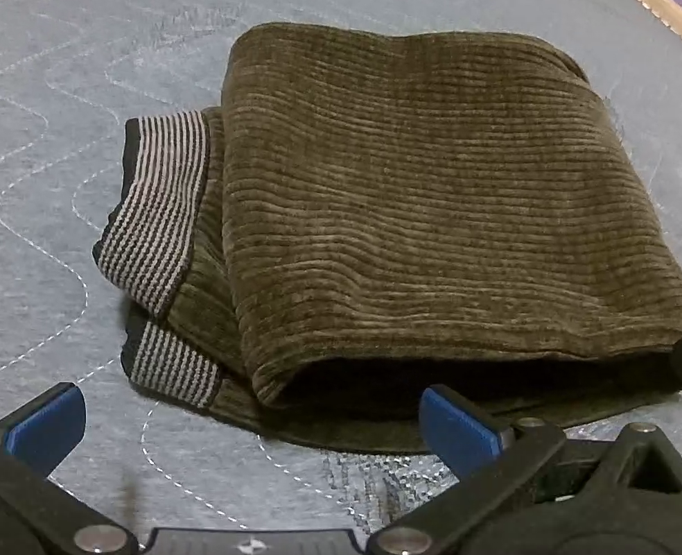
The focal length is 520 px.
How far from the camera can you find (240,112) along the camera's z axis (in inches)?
9.22

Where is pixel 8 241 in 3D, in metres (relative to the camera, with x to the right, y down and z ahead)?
(-0.189, -0.020, 0.252)

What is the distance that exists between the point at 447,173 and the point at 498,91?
0.065 metres

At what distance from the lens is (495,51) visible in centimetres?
26.7

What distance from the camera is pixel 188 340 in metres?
0.207

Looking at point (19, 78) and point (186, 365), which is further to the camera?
point (19, 78)

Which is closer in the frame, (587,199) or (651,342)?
(651,342)

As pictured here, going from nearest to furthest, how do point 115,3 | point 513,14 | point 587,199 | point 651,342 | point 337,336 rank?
point 337,336 → point 651,342 → point 587,199 → point 115,3 → point 513,14

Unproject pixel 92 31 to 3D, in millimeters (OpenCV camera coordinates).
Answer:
(-244, -251, 437)

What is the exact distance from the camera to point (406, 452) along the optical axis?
217 millimetres

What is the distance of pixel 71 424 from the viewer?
11.4 centimetres

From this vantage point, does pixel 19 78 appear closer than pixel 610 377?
No

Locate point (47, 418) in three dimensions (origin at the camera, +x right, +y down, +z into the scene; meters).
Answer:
(-0.067, 0.034, 0.103)

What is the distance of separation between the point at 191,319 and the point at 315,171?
8.3 cm

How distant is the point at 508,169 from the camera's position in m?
0.248

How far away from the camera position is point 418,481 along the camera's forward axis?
0.698ft

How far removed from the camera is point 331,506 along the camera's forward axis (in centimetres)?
20.4

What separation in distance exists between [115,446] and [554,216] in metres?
0.228

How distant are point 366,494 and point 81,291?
6.81 inches

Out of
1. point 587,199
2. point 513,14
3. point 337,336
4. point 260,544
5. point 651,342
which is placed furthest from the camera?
point 513,14

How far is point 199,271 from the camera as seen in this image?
20.6 cm

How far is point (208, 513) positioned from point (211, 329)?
0.253ft
